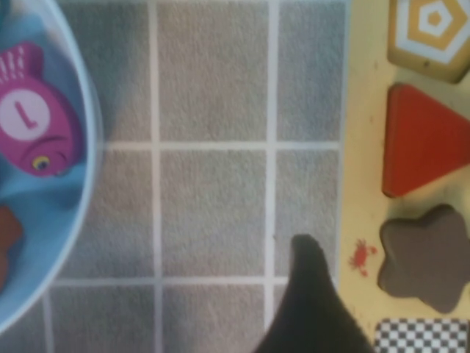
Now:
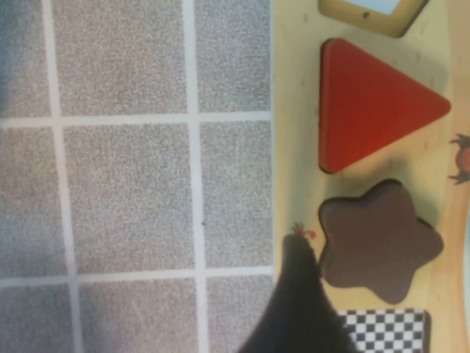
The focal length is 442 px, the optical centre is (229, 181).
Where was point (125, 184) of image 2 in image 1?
[208, 200]
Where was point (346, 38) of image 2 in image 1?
[411, 84]
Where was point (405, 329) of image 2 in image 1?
[451, 337]
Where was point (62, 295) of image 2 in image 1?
[147, 295]
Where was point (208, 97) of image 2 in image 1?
[285, 129]
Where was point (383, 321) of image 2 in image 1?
[431, 329]
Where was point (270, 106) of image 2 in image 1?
[339, 138]
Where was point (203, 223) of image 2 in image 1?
[274, 237]
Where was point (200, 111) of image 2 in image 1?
[277, 140]
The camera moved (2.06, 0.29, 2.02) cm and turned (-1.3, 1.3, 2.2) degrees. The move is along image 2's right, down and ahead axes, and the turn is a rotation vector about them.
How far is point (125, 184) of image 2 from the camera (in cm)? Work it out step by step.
Match in image 1: (208, 200)
Lens distortion: small
With the camera's turn undone = (208, 200) rotated by (1.3, -1.3, -2.2) degrees = (199, 191)
Disparity in x = 199 − 125 = 74 px
Pixels from centre = 199 − 229 = -30 px
Depth = (focal length × move right − pixels from centre × move ahead) ÷ disparity = (442 × 2.06 − (-30) × 2.02) ÷ 74 = (910.52 − (-60.6)) ÷ 74 = 971.12 ÷ 74 = 13.1 cm
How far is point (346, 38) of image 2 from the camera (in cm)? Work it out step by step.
Match in image 1: (411, 84)
Lens distortion: small
With the camera's turn undone = (411, 84) rotated by (1.3, -1.3, -2.2) degrees = (396, 68)
Disparity in x = 396 − 346 = 50 px
Pixels from centre = 396 − 229 = 167 px
Depth = (focal length × move right − pixels from centre × move ahead) ÷ disparity = (442 × 2.06 − 167 × 2.02) ÷ 50 = (910.52 − 337.34) ÷ 50 = 573.18 ÷ 50 = 11.5 cm
